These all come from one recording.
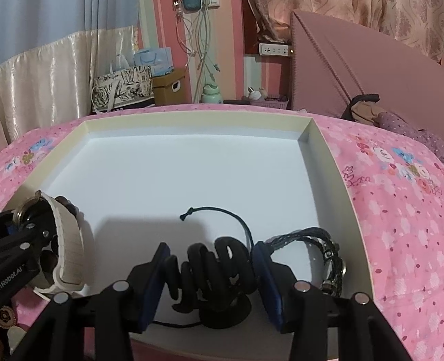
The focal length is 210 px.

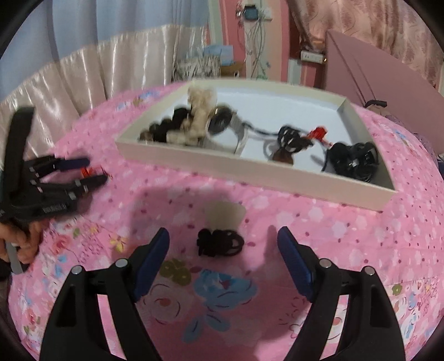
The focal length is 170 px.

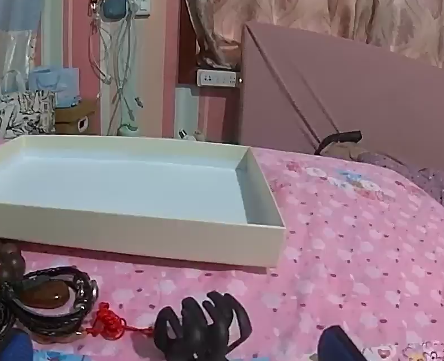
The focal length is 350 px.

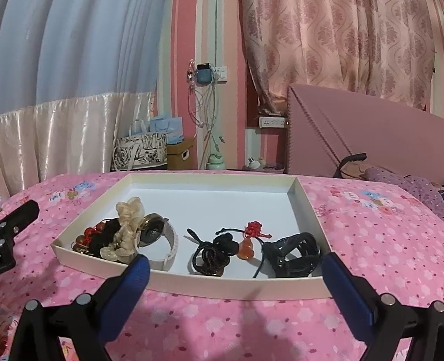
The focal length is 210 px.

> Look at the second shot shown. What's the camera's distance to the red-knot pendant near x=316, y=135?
196 millimeters
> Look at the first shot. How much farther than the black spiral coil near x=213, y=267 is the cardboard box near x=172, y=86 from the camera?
794 millimeters
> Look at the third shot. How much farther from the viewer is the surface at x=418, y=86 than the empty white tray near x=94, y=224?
1044 millimeters
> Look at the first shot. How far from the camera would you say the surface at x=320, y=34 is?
714 millimeters
